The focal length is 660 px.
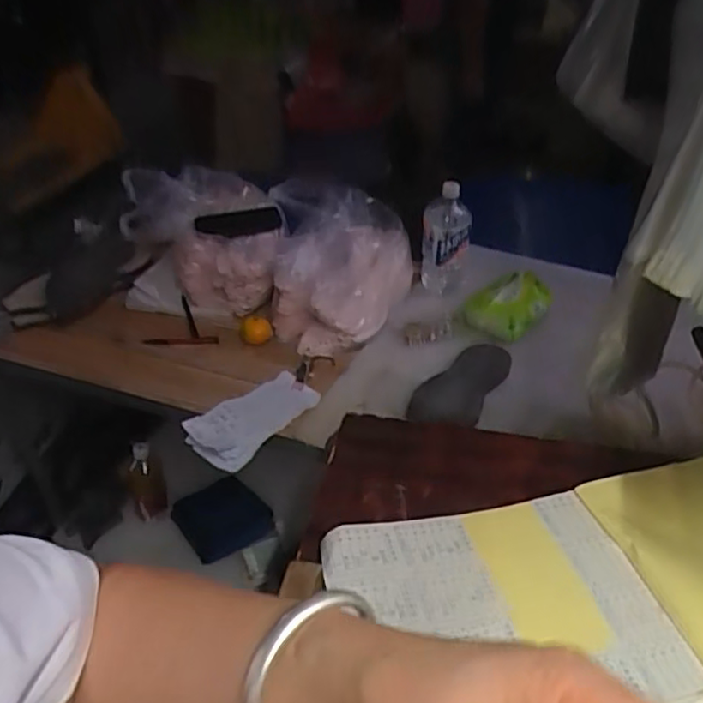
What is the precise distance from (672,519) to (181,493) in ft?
3.430

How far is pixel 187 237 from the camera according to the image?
1.148m

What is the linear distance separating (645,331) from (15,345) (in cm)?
96.5

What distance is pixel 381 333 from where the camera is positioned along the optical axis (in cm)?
112.8

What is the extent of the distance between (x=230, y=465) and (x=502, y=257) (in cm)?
69.6

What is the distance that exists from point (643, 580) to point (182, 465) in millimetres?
1015

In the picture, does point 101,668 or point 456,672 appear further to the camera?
point 101,668

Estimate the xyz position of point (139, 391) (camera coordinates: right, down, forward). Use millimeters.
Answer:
(-334, 63, 1030)

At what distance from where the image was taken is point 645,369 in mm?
699

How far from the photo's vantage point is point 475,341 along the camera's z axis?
1.122 meters

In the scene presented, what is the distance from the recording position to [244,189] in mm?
1194

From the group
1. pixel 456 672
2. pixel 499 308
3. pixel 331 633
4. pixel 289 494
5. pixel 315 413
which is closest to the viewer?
pixel 456 672

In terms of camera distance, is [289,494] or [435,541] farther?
[289,494]

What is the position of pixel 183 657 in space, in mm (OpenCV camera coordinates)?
(-77, 140, 300)

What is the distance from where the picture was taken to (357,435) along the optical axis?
2.290ft

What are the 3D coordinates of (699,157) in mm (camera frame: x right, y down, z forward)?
(220, -123, 415)

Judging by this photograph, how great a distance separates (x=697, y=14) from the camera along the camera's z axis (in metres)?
0.611

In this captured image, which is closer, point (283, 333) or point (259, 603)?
point (259, 603)

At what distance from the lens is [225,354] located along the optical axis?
1113 millimetres

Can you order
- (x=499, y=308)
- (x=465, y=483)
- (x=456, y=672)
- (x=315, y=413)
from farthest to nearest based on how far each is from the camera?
(x=499, y=308), (x=315, y=413), (x=465, y=483), (x=456, y=672)

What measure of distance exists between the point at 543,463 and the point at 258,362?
0.581 meters

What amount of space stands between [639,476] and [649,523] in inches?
2.03

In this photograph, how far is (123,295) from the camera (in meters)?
1.202
